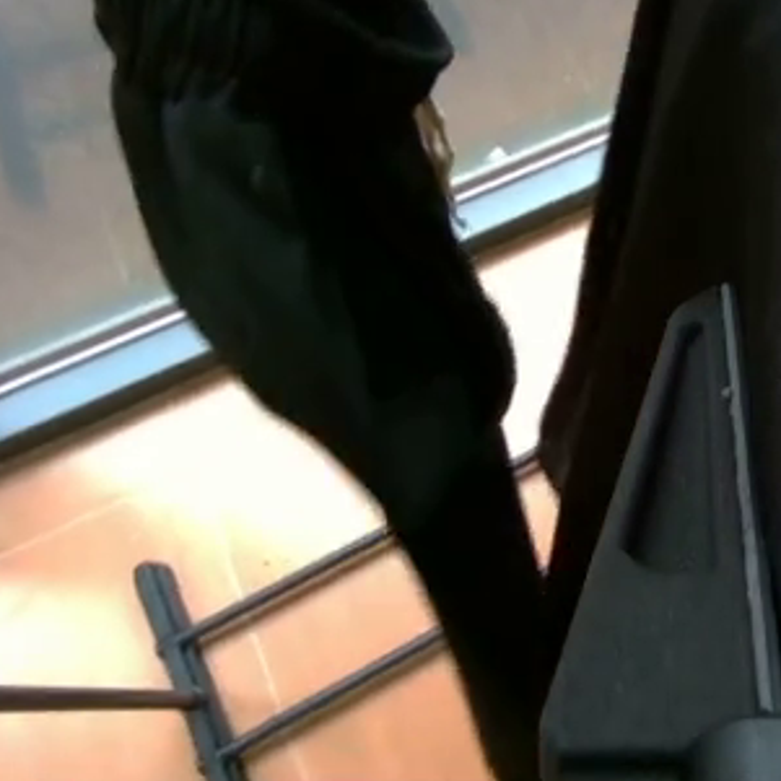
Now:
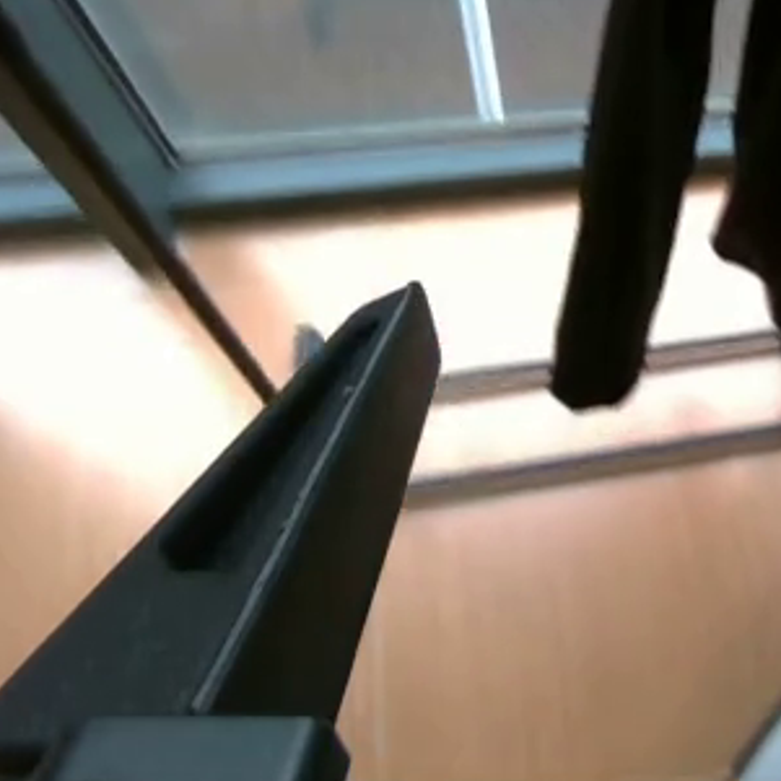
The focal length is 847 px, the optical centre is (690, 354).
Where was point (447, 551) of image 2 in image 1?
[376, 756]
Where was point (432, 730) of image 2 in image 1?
out of view
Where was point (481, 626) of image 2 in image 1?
out of view
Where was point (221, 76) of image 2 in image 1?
out of view
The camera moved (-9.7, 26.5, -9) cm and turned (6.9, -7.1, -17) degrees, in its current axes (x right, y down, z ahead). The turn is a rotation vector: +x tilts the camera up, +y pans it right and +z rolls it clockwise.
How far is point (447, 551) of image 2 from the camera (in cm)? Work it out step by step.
Same point in image 1: (376, 756)
Lens distortion: small
With the camera's turn undone = (376, 756) rotated by (-6.9, 7.1, 17) degrees = (357, 766)
Parallax in y = 766 - 551 = 215 px
Pixels from centre = 766 - 354 = 412 px
Depth = (focal length · move down - pixels from centre · move ahead) / parallax = (847 · 26.5 - 412 · (-9)) / 215 = (22445.5 - (-3708)) / 215 = 26153.5 / 215 = 121.6 cm
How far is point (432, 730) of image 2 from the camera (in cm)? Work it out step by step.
Same point in image 1: out of view, so can't triangulate
Depth by eye ≈ 106.8 cm
